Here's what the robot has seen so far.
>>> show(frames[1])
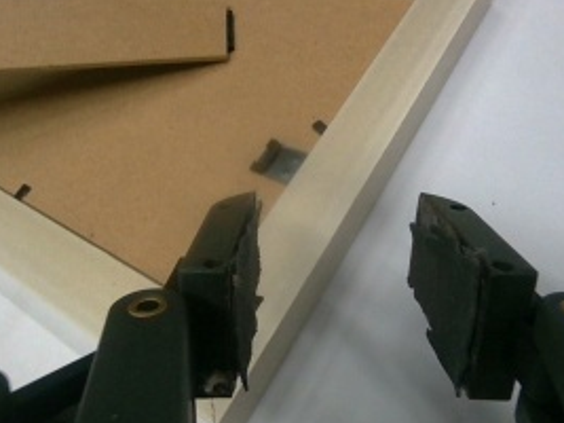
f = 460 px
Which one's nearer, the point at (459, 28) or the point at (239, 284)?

the point at (239, 284)

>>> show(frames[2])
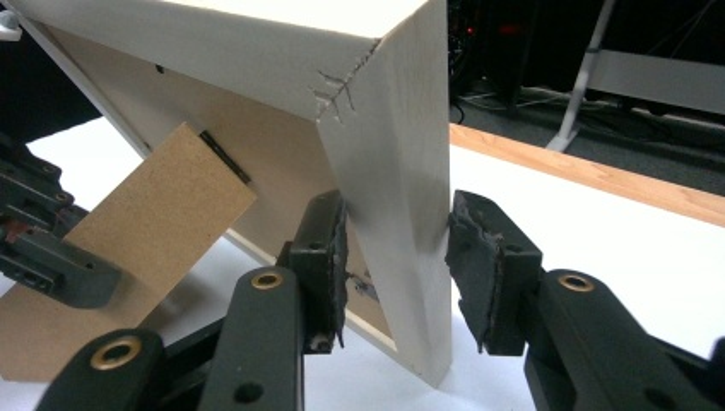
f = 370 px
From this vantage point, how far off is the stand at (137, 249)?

0.180 m

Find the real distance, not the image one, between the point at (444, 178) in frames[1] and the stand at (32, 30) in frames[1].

0.171 m

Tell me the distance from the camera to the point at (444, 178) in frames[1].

0.159 m

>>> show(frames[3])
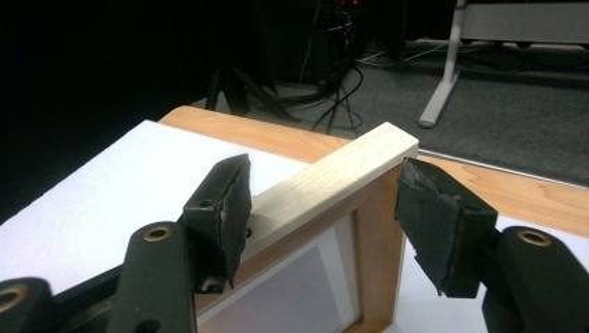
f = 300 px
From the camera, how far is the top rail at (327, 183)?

0.115 m

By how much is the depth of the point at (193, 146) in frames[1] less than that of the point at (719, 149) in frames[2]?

1.344 m

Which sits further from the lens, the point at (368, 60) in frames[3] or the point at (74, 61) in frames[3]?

the point at (368, 60) in frames[3]

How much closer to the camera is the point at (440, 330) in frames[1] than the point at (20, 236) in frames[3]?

0.331 m

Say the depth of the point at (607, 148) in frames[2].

1.558 m

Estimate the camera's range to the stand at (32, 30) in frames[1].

0.186 m

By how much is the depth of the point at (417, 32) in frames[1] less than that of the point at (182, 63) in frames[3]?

1.236 m

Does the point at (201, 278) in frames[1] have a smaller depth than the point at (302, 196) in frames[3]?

yes

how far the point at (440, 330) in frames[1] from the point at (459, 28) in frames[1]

0.134 m

